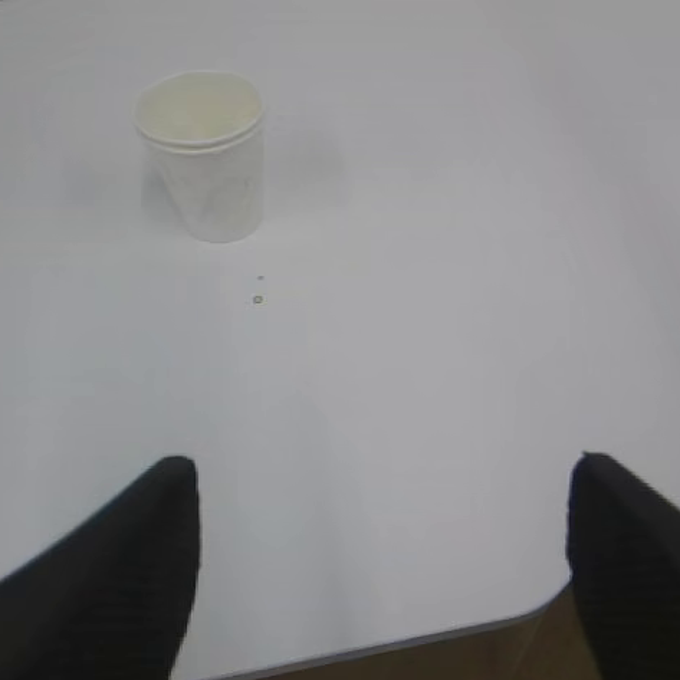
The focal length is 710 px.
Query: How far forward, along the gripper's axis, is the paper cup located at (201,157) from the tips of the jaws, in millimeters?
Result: That'd be 309 millimeters.
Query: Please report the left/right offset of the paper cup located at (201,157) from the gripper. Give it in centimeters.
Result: Approximately 10.1 centimeters left.
